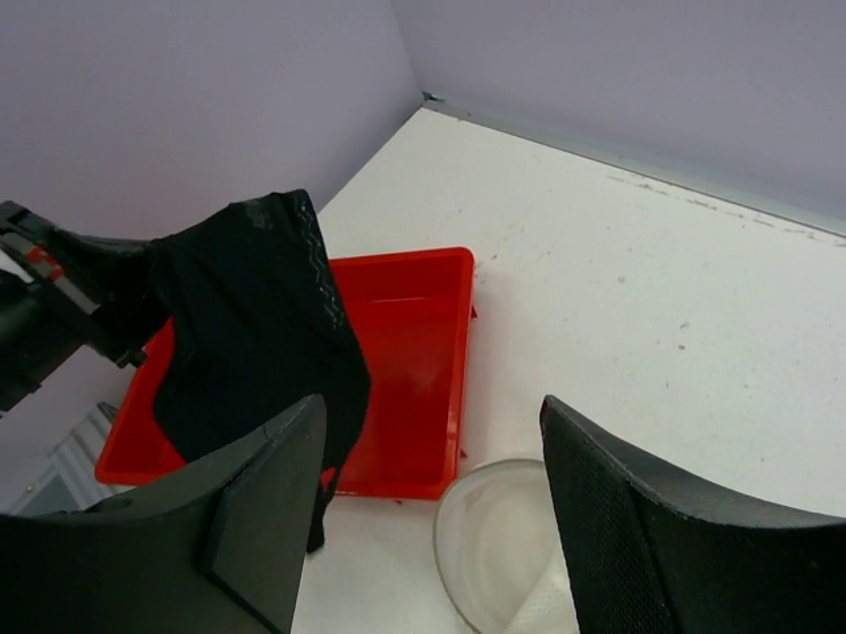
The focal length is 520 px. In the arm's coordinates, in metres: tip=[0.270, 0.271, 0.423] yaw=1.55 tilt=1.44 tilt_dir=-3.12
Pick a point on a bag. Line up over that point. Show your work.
Bag: at (269, 346)
Going straight down, the gripper lands at: (556, 569)
Error right in the image ≈ -0.159 m
Error up in the image ≈ 0.116 m
Image right, in the arm's axes = (cos(yaw), sin(yaw)) = (cos(1.55), sin(1.55)) = (0.021, 1.000)
Image up, in the arm's axes = (-sin(yaw), cos(yaw)) = (-1.000, 0.021)
Move = error right · image right + error up · image up = -0.159 · (0.021, 1.000) + 0.116 · (-1.000, 0.021) = (-0.119, -0.157) m
Target = tip + move = (0.270, 0.271) + (-0.119, -0.157) = (0.151, 0.114) m
Length of the move = √((-0.119)² + (-0.157)²) = 0.197 m
Already lined up (within 0.02 m)? 0.197 ≥ 0.02, so no
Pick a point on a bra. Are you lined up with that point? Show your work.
Bra: at (251, 317)
Going straight down, the gripper lands at: (556, 569)
Error right in the image ≈ -0.166 m
Error up in the image ≈ 0.131 m
Image right, in the arm's axes = (cos(yaw), sin(yaw)) = (cos(1.55), sin(1.55)) = (0.021, 1.000)
Image up, in the arm's axes = (-sin(yaw), cos(yaw)) = (-1.000, 0.021)
Move = error right · image right + error up · image up = -0.166 · (0.021, 1.000) + 0.131 · (-1.000, 0.021) = (-0.134, -0.163) m
Target = tip + move = (0.270, 0.271) + (-0.134, -0.163) = (0.136, 0.108) m
Length of the move = √((-0.134)² + (-0.163)²) = 0.211 m
Lined up (within 0.02 m)? 0.211 ≥ 0.02, so no
